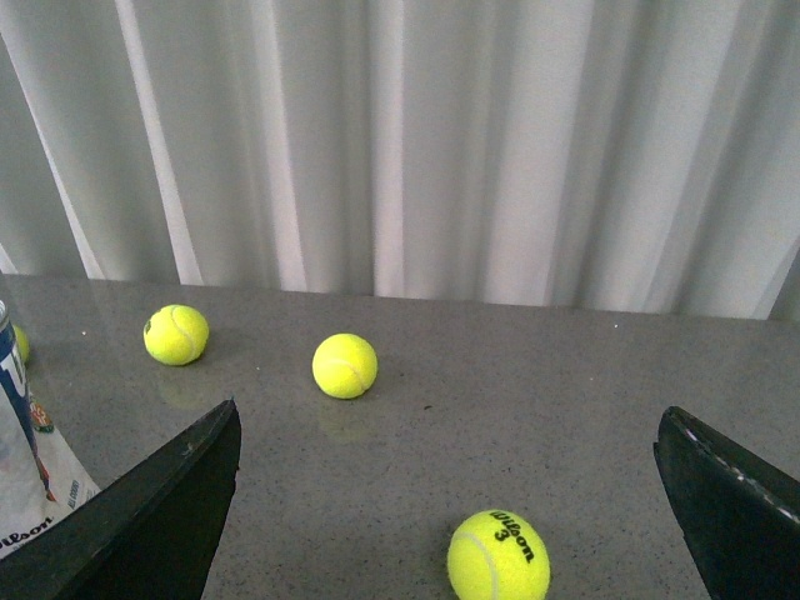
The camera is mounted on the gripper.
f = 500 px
how much the gripper must go left-right, up-down and front-back for touching the ball at pixel (498, 561)?
[1] right by 2.1 in / up by 8.8 in / forward by 4.4 in [2] left by 2.1 in / down by 8.8 in / forward by 4.4 in [3] left by 2.1 in / up by 8.8 in / forward by 4.4 in [4] right by 2.1 in / down by 8.8 in / forward by 4.4 in
Answer: [4]
